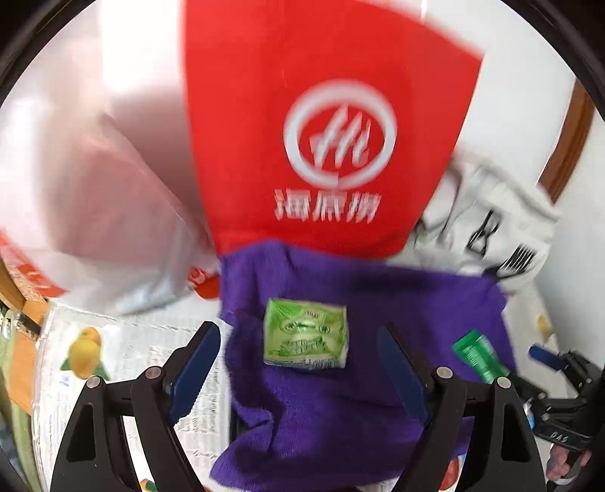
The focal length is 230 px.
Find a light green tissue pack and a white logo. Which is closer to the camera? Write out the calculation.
Light green tissue pack: at (306, 334), depth ≈ 18.8 cm
White logo: at (333, 144), depth ≈ 15.8 cm
Compare the depths: 15.8 < 18.8
Answer: white logo
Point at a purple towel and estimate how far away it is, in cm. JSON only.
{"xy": [364, 353], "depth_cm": 21.1}
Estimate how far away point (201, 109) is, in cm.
12.6
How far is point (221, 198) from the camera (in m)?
0.193
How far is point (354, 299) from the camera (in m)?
0.248
